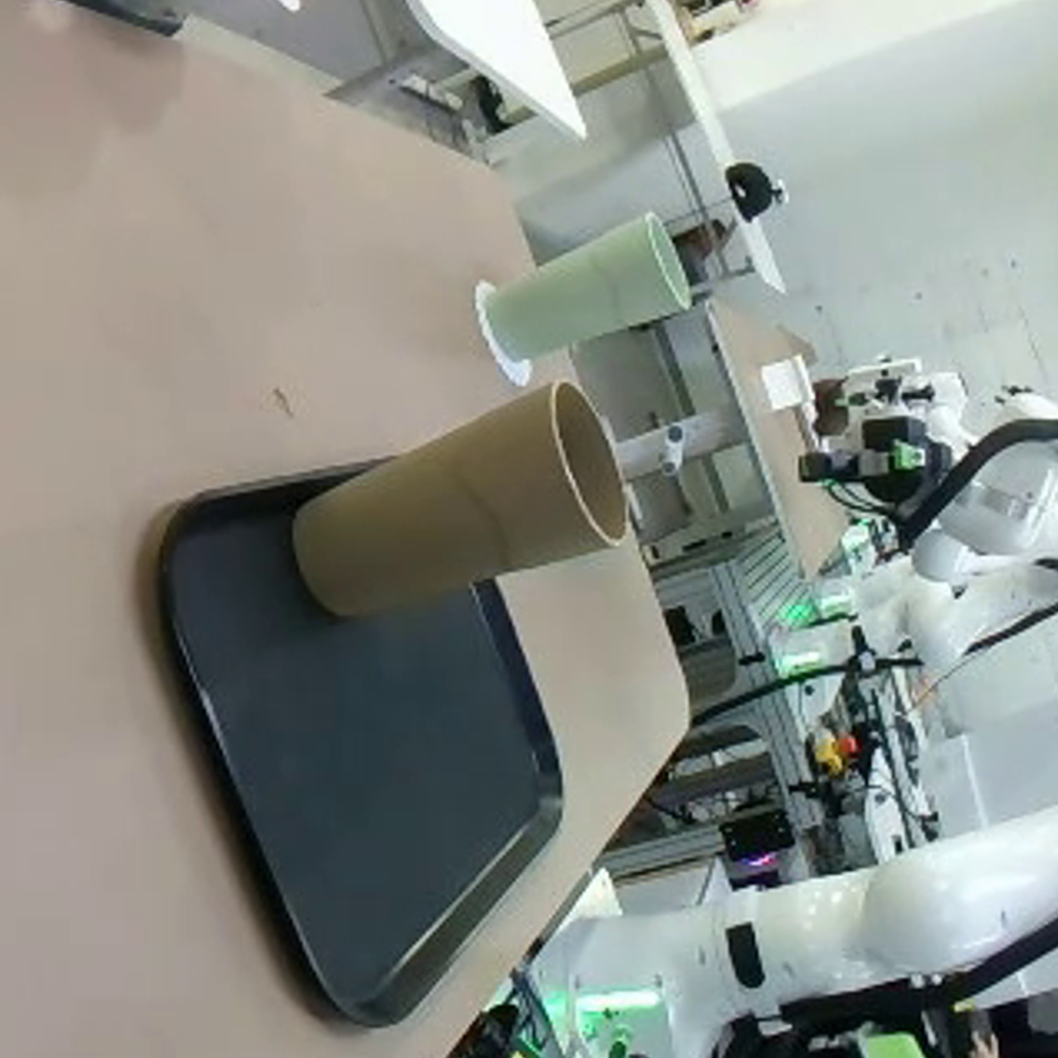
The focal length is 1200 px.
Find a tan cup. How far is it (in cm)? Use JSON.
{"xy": [517, 490], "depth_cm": 55.0}
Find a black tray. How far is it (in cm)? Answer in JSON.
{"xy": [384, 750], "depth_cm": 64.1}
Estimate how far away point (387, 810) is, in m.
0.63
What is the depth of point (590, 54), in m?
4.08
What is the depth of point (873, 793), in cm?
261.4
